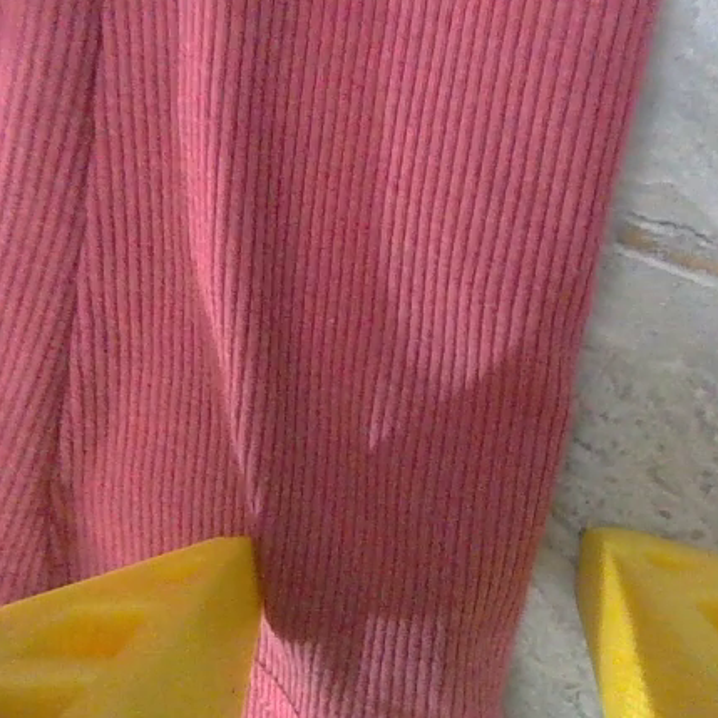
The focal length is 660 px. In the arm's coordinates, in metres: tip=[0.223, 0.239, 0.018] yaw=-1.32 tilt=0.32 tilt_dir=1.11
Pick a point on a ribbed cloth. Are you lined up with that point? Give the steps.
Ribbed cloth: pixel (241, 194)
Spot straight below the gripper: (423, 559)
Error right in the picture ~ -0.024 m
Error up in the picture ~ 0.053 m
Picture right, in the arm's axes = (cos(yaw), sin(yaw)) = (cos(-1.32), sin(-1.32)) = (0.248, -0.969)
Picture up, in the arm's axes = (-sin(yaw), cos(yaw)) = (0.969, 0.248)
Move = error right * picture right + error up * picture up = -0.024 * (0.248, -0.969) + 0.053 * (0.969, 0.248) = (0.045, 0.036) m
Goal = tip + move = (0.223, 0.239) + (0.045, 0.036) = (0.268, 0.275) m
Distance to move = sqrt(0.045**2 + 0.036**2) = 0.058 m
Lined up (within 0.02 m)? 0.058 >= 0.02, so no
